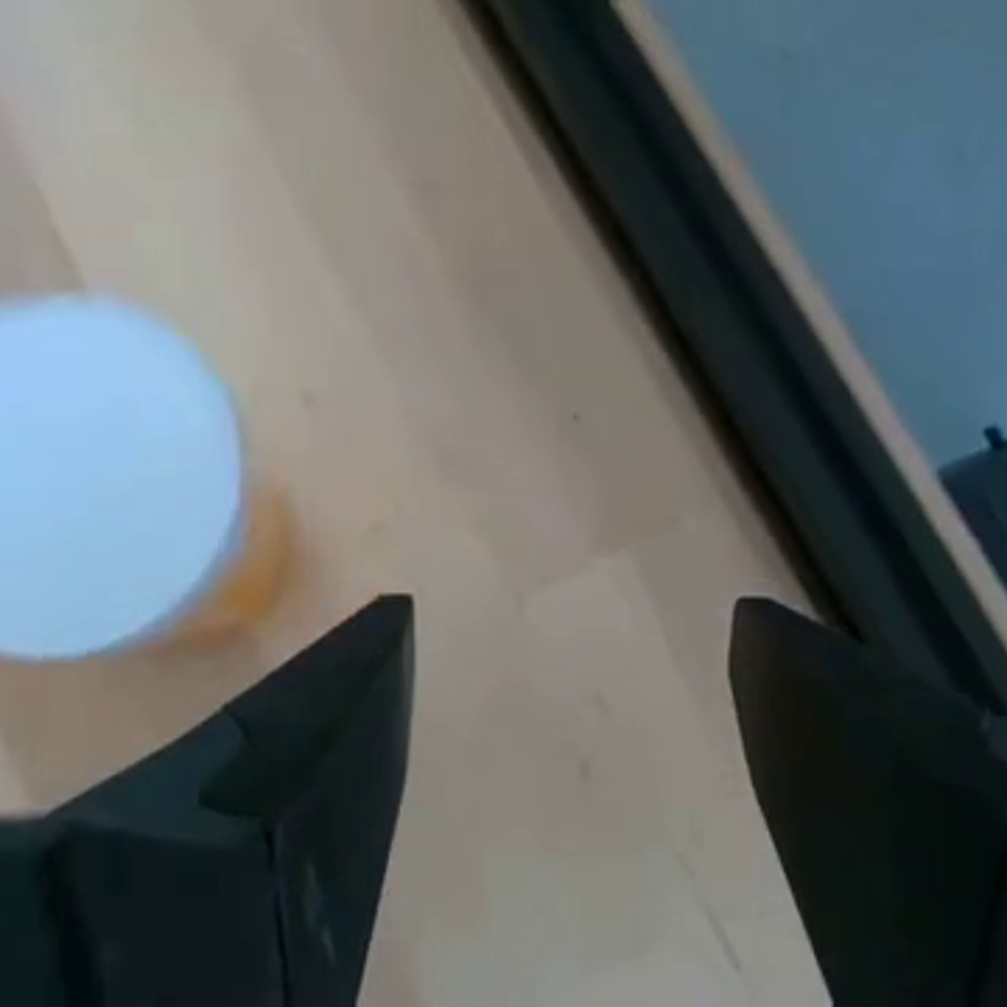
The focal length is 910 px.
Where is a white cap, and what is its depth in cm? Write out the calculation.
Position in the image: (51, 474)
Edges: (51, 297), (51, 658)
Size in pixels = 658 - 297 = 361 px
True size ≈ 4.4 cm
Depth = focal length × true size / size in pixels = 910 × 4.4 / 361 = 11.1 cm
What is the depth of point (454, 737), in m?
0.170
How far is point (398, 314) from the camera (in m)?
0.186
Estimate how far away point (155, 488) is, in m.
0.109
